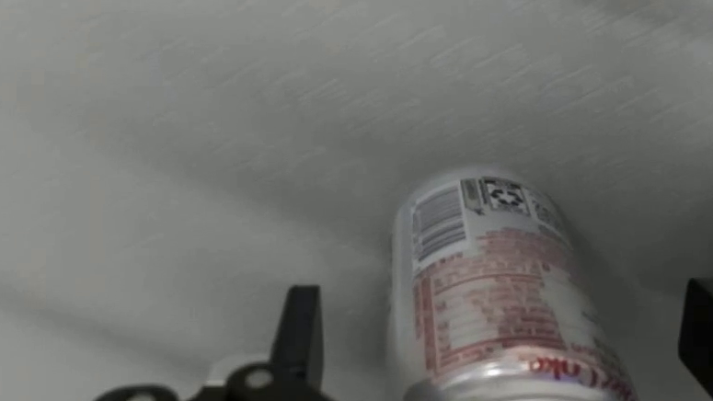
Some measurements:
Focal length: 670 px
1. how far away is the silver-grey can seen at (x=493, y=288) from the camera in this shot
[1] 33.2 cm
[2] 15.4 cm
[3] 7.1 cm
[2] 15.4 cm
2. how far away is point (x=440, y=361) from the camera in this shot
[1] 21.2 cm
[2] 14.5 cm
[2] 14.5 cm
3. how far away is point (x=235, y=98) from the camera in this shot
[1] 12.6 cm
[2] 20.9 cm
[2] 20.9 cm
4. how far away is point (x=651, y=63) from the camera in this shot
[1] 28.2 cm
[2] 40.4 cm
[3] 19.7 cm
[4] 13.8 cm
[3] 19.7 cm
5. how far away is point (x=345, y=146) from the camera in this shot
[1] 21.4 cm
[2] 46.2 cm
[1] 21.4 cm
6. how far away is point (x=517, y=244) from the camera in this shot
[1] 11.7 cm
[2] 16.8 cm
[2] 16.8 cm
